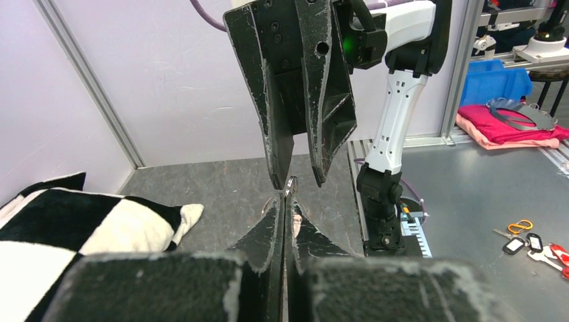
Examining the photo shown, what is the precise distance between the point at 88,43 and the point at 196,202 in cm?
52.2

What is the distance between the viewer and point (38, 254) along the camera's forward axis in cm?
47.7

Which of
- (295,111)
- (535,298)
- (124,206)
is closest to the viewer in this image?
(295,111)

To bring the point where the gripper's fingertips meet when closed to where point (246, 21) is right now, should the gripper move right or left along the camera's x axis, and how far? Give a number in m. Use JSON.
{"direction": "left", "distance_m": 0.026}

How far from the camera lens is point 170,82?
0.840 meters

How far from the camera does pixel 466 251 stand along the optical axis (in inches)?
22.76

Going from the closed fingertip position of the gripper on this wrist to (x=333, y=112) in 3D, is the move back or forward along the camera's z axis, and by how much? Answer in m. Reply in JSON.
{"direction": "forward", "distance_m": 0.049}

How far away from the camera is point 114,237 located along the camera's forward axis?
0.549 m

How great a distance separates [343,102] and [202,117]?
768 mm

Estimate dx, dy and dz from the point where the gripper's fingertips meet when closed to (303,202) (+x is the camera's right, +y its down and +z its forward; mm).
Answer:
(40, 87, 603)

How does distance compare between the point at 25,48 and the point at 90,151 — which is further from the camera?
the point at 90,151

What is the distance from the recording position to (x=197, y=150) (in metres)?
0.981

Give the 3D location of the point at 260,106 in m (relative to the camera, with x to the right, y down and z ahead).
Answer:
(-0.018, -0.035, 0.183)

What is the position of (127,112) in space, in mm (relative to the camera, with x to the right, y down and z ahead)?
(-508, -156, 904)

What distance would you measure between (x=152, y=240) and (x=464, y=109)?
37.75 inches

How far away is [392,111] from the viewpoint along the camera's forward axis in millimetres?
536

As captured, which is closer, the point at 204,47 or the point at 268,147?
the point at 268,147

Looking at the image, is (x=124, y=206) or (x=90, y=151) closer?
(x=124, y=206)

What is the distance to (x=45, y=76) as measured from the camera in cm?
71.4

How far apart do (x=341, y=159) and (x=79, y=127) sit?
748 mm

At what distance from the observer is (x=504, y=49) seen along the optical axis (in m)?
1.192

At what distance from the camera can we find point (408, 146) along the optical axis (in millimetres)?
868

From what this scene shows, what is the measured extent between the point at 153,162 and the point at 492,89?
1151mm

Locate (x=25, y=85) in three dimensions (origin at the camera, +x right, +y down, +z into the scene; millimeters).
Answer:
(-611, -178, 667)

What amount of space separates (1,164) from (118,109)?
345 millimetres

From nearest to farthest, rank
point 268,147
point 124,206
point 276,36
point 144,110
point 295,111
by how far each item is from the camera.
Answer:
point 268,147 < point 276,36 < point 295,111 < point 124,206 < point 144,110

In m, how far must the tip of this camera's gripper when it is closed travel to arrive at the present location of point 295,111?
0.091
